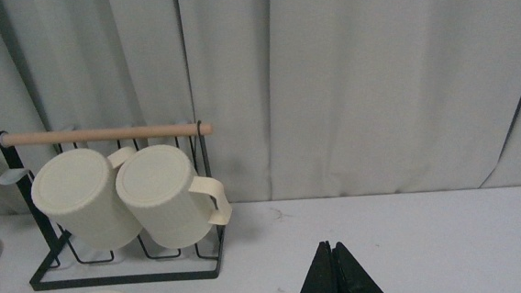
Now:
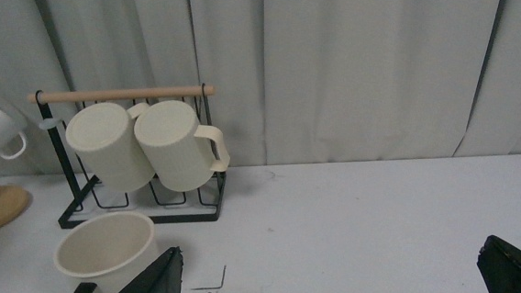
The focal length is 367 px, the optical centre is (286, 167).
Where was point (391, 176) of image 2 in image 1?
[413, 215]
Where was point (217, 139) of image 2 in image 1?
[217, 192]
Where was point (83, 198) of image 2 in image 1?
[60, 252]
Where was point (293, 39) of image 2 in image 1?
[305, 66]
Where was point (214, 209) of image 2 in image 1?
[213, 264]
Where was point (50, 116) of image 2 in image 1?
[17, 160]
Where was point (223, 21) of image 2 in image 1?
[221, 46]
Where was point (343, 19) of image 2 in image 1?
[364, 42]
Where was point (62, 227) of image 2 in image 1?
[35, 289]
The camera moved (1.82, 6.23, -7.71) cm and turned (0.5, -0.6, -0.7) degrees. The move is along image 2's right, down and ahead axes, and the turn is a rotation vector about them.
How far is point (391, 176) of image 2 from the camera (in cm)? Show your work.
Match in image 1: (413, 215)
Lens distortion: small
Without the rotation = (413, 215) rotated by (-0.5, 0.6, 0.7) degrees = (417, 220)
Shift in y = 220 - 176 = 44 px
Pixels from centre = 220 - 167 = 53 px
Depth = (focal length * move down - pixels from centre * move ahead) / shift = (367 * 6.23 - 53 * (-7.71)) / 44 = (2286.41 - (-408.63)) / 44 = 2695.04 / 44 = 61.3 cm
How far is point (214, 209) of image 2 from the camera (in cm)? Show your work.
Match in image 1: (213, 264)
Lens distortion: small
Without the rotation = (213, 264) rotated by (-0.5, 0.6, 0.7) degrees = (216, 266)
Shift in y = 266 - 209 = 57 px
Pixels from centre = 266 - 167 = 99 px
Depth = (focal length * move down - pixels from centre * move ahead) / shift = (367 * 6.23 - 99 * (-7.71)) / 57 = (2286.41 - (-763.29)) / 57 = 3049.7 / 57 = 53.5 cm
